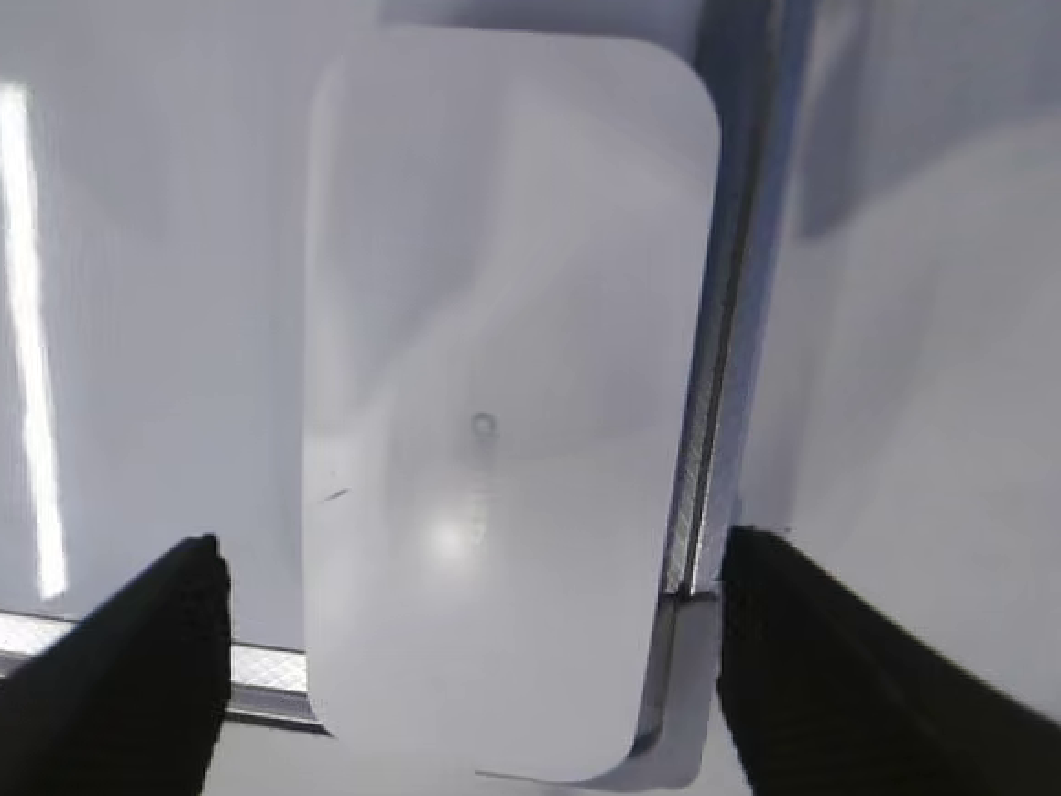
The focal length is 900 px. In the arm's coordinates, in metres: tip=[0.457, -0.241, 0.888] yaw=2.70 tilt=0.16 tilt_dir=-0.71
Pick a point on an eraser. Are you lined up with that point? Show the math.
Eraser: at (503, 398)
Going straight down, the gripper lands at: (492, 497)
Gap right in the picture ~ 0.001 m
Gap up in the picture ~ 0.016 m
Picture right, in the arm's axes = (cos(yaw), sin(yaw)) = (cos(2.70), sin(2.70)) = (-0.904, 0.427)
Picture up, in the arm's axes = (-sin(yaw), cos(yaw)) = (-0.427, -0.904)
Move = gap right * picture right + gap up * picture up = 0.001 * (-0.904, 0.427) + 0.016 * (-0.427, -0.904) = (-0.008, -0.014) m
Target = tip + move = (0.457, -0.241) + (-0.008, -0.014) = (0.449, -0.255) m
Distance to move = sqrt((-0.008)**2 + (-0.014)**2) = 0.016 m
Lined up (within 0.02 m)? 0.016 < 0.02, so yes
